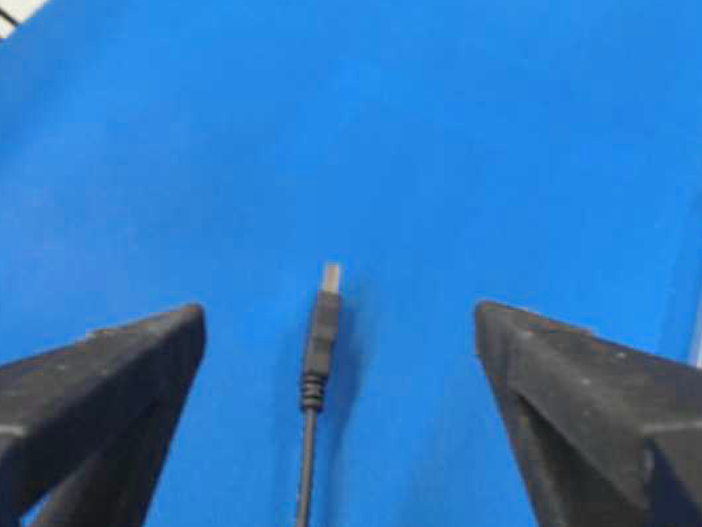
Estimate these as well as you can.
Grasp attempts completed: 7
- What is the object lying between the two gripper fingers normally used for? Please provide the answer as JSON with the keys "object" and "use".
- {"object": "cable with a plug", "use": "making an electrical connection to a device"}
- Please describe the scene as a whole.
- A thin dark cable ending in a slim black connector with a metallic tip lies on a plain blue surface. Two dark gripper fingers extend into view from the lower left and lower right, one on either side of the cable. Small pale areas are visible at the top left corner and along the right edge.
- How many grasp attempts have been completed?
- 7 grasp attempts
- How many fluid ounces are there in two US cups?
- There are 16 US fluid ounces in two US cups.
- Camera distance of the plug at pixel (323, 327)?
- 9.6 inches
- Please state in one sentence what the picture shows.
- The picture shows a dark cable with a metal-tipped connector on a blue surface, positioned between two dark gripper fingers.
